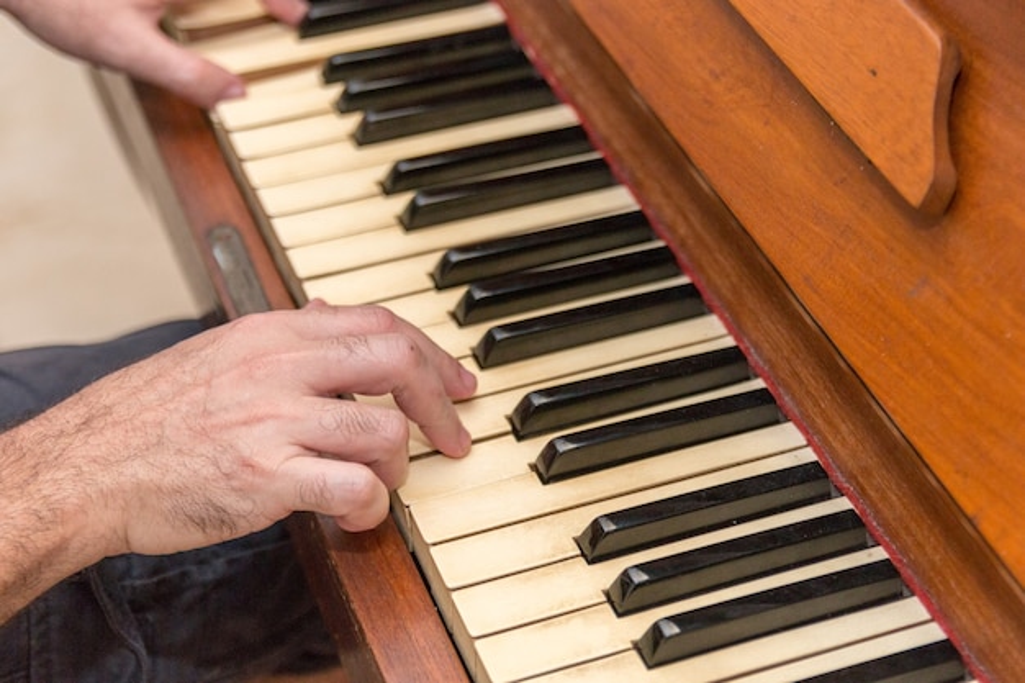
Input: how far away is the black piano key at 736,562 from the camera in this shot
Output: Approx. 0.796 m
Input: Of the point at 385,426 and the point at 156,92, which is a longer way from the camera?
Output: The point at 156,92
Input: Work out how far the white piano key at 593,580 is from the black piano key at 736,562.
Output: Approx. 0.051 m
Input: what depth is the white piano key at 593,580 at
Output: Approx. 0.798 m
